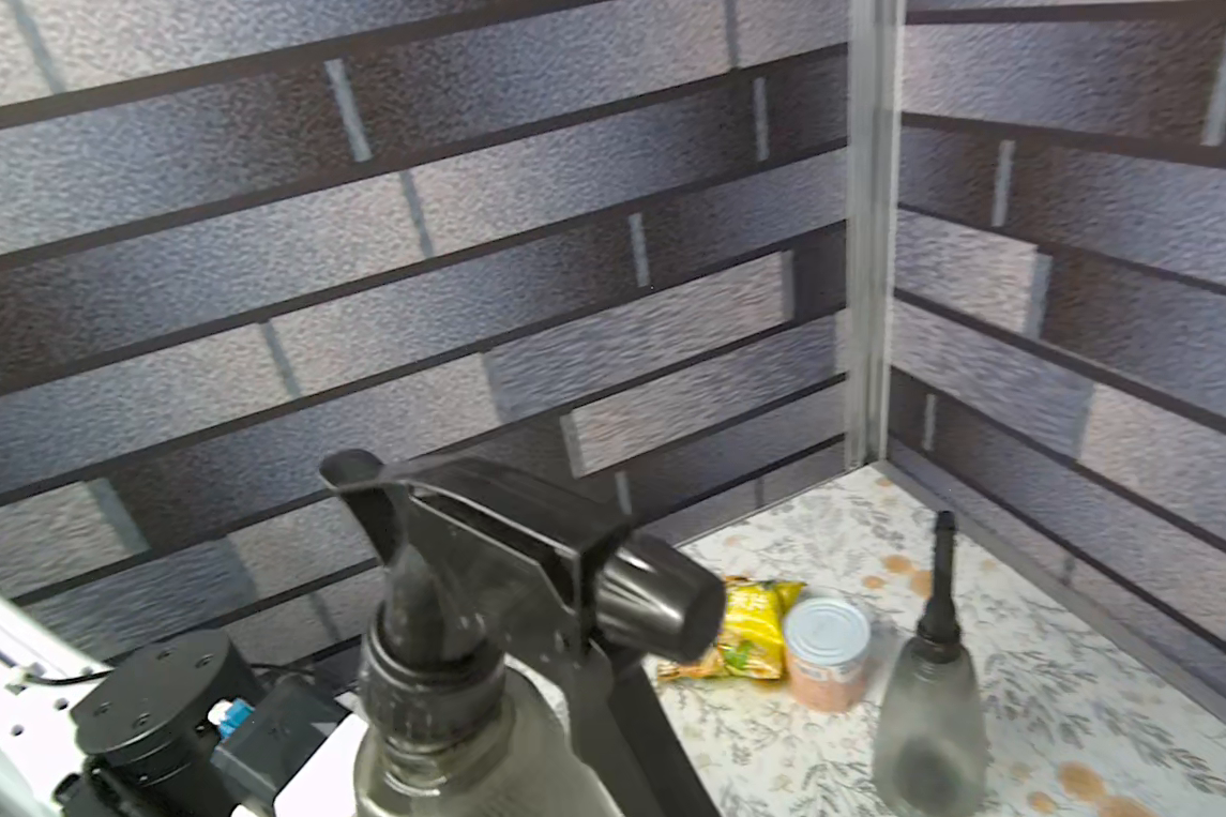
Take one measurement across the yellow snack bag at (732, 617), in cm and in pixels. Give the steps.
Actual size ~ 9.5 cm
Endpoints: (731, 676), (733, 577)
Size in the image = sqrt((733 - 731)**2 + (676 - 577)**2) = 99 px
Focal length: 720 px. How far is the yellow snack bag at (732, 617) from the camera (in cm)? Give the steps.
Distance from the camera = focal length * actual size / size in the image = 720 * 9.5 / 99 = 69.1 cm
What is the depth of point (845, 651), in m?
0.62
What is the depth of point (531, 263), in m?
0.69
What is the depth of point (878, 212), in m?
0.81
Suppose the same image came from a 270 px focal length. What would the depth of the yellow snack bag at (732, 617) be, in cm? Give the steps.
Distance from the camera = focal length * actual size / size in the image = 270 * 9.5 / 99 = 25.9 cm
